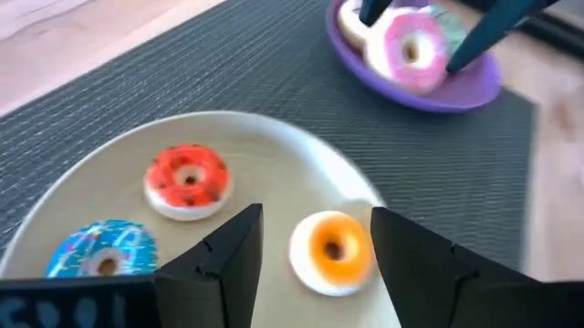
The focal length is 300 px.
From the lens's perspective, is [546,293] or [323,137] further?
[323,137]

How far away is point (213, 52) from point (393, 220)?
25.1 cm

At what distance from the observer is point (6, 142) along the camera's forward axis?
0.614 ft

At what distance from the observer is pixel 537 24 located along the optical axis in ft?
1.504

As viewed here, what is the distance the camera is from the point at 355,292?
0.616 ft

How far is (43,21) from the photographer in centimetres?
24.6

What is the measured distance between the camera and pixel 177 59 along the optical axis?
0.864 feet

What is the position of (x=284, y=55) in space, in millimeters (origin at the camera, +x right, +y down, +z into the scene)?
(-11, -117, 306)

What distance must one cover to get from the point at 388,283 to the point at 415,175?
0.196 metres

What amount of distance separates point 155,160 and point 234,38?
0.176m

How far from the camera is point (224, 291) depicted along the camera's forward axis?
0.200 feet

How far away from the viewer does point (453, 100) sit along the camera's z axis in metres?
0.293

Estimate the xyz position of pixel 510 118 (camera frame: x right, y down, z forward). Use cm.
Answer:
(26.1, -5.8, 35.4)

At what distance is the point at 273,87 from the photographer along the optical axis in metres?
0.277

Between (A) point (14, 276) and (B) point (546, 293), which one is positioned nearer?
(B) point (546, 293)

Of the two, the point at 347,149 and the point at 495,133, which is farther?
the point at 495,133

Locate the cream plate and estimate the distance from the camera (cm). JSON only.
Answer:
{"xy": [273, 145], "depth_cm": 21.9}

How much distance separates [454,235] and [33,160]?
1.023 ft
